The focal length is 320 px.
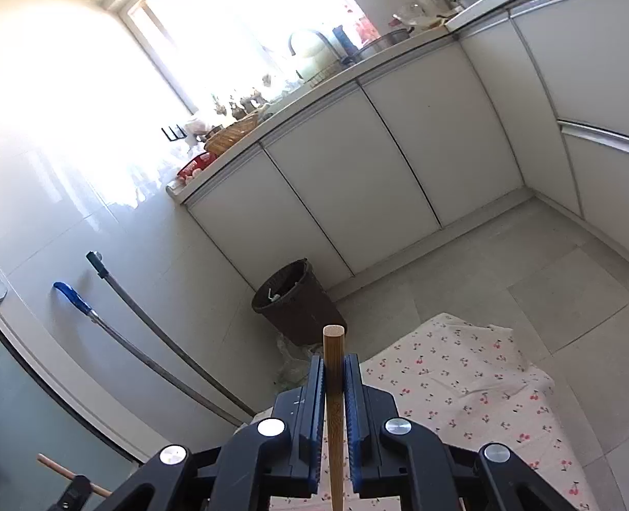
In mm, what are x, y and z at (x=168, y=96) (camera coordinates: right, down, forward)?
(-842, -929, 1519)

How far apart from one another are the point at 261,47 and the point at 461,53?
108.3 centimetres

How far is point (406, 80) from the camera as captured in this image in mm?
937

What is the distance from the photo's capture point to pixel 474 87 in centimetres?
90.8

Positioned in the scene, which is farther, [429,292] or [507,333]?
[429,292]

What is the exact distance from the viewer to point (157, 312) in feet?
2.735

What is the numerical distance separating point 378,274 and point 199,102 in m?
1.411

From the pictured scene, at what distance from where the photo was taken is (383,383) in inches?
20.15

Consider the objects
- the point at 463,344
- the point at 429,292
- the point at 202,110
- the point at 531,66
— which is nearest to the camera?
the point at 463,344

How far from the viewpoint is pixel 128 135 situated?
1070 mm

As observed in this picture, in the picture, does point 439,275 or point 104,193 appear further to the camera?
point 439,275

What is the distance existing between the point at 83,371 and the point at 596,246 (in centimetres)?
134.7

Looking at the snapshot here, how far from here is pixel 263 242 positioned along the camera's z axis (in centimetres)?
125.2

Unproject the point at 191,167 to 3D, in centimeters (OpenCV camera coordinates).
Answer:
(-51.3, -37.3, 122.2)

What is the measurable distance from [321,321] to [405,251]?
0.440 meters

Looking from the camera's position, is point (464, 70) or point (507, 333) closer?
point (507, 333)

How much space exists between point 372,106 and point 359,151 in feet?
0.564

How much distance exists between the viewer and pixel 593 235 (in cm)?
72.2

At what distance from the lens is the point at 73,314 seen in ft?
1.858

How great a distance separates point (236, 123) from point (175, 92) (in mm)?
831

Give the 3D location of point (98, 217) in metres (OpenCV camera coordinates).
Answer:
(-0.644, -0.129, 0.783)

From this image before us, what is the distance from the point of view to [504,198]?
3.566ft

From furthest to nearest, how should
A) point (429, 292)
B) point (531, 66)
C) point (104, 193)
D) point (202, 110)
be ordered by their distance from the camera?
point (202, 110)
point (429, 292)
point (104, 193)
point (531, 66)
